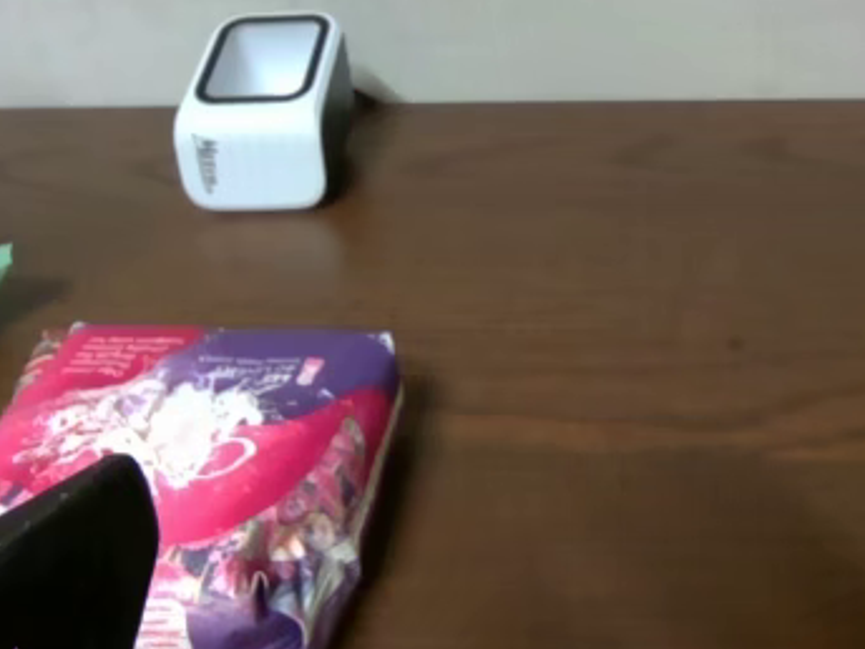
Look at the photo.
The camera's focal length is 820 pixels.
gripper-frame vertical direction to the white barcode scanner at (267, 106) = down
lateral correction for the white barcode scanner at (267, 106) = left
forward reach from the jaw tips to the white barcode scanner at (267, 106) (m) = 0.382
